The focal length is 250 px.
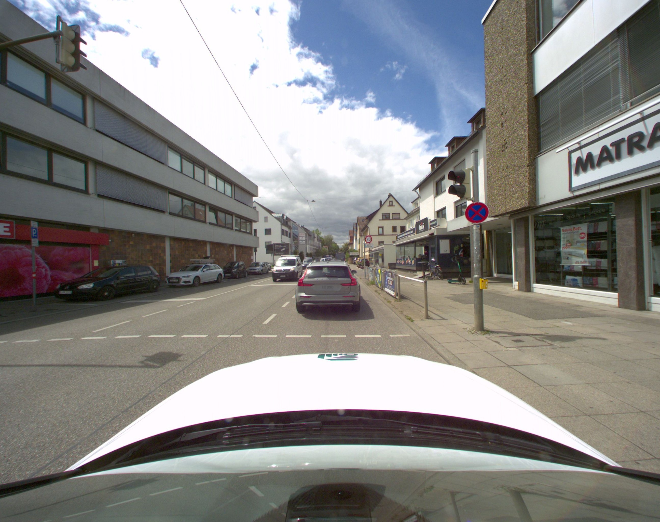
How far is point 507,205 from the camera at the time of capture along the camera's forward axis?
9.00 meters

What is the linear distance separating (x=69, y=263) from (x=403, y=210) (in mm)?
45412

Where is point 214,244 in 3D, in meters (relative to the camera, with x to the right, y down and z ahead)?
(-12.34, -1.52, 25.34)

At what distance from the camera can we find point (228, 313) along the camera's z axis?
23.6 feet

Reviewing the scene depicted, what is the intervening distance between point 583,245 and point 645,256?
1526 millimetres

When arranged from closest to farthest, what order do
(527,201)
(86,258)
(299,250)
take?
(527,201), (86,258), (299,250)

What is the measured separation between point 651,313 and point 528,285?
146 inches

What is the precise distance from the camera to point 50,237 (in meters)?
11.6

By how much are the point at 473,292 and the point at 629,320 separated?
4.57 meters

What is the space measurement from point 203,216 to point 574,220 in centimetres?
2604

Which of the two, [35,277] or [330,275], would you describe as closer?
[330,275]

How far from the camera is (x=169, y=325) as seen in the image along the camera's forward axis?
5939 mm

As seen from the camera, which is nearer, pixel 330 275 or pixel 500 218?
pixel 330 275

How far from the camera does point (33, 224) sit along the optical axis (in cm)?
942

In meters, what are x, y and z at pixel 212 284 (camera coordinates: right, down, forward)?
(-8.81, 1.76, 17.80)

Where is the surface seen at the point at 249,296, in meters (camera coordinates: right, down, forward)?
(-3.61, 1.55, 10.47)

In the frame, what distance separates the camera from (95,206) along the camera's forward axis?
13.3m

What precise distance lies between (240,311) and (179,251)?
16598 millimetres

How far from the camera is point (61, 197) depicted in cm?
1183

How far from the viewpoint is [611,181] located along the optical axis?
228 inches

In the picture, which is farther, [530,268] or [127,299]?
[127,299]

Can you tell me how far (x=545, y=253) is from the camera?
949 centimetres

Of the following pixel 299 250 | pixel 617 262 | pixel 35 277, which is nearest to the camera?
pixel 617 262
